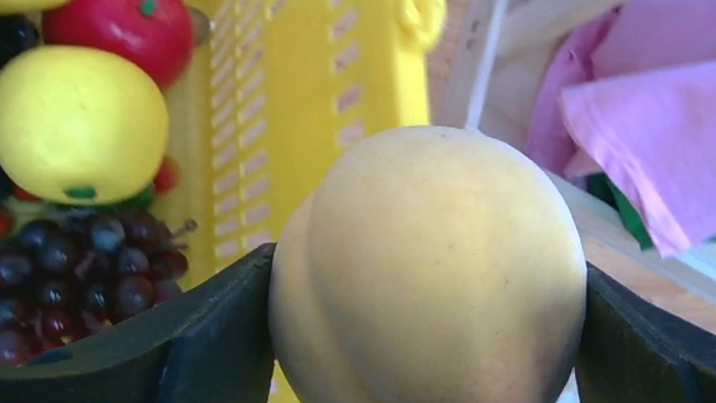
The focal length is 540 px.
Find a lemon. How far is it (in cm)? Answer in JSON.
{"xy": [75, 117], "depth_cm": 25.0}
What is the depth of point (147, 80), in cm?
28.8
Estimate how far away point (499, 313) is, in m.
0.100
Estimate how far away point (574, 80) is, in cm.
58.6
